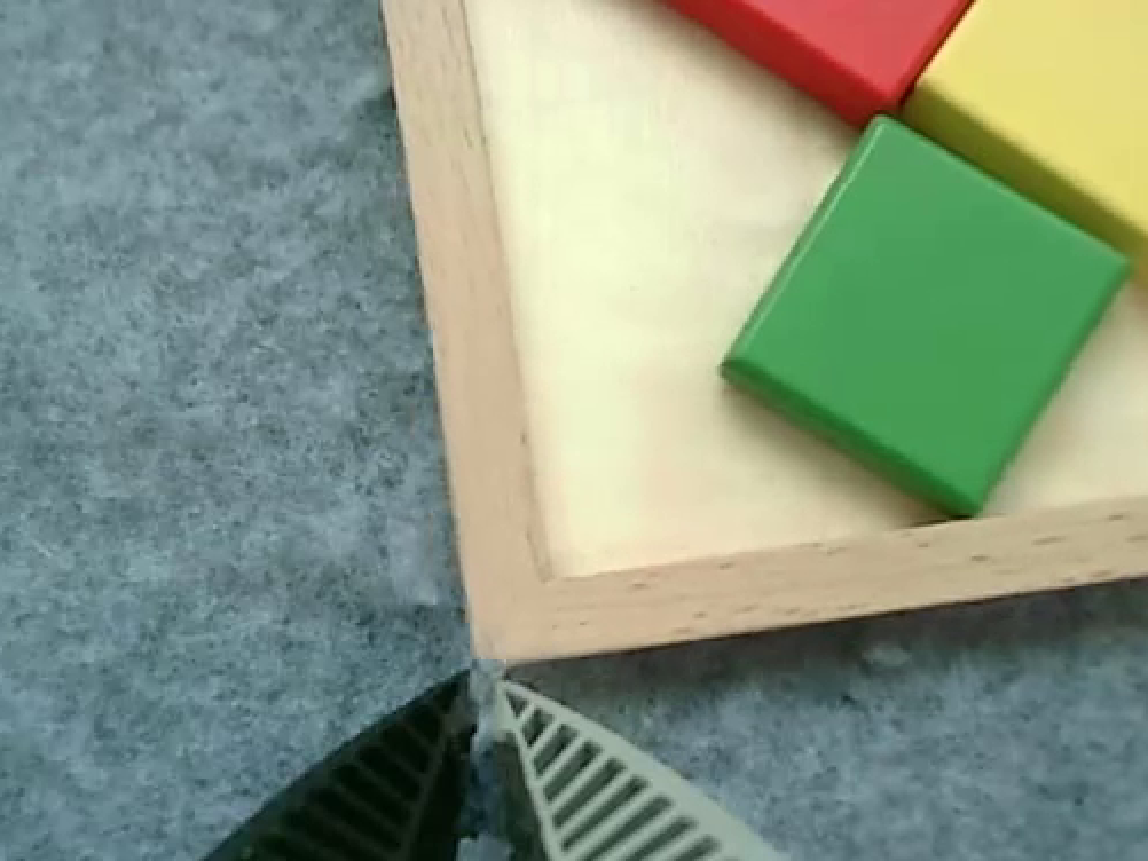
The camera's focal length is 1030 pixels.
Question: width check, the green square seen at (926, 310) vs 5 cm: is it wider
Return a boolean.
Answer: False

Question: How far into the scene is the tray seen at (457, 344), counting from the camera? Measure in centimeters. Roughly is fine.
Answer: Around 13 cm.

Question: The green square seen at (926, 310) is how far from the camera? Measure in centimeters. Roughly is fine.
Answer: Around 12 cm.

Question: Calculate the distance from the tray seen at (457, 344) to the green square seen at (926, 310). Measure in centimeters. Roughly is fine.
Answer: Around 6 cm.

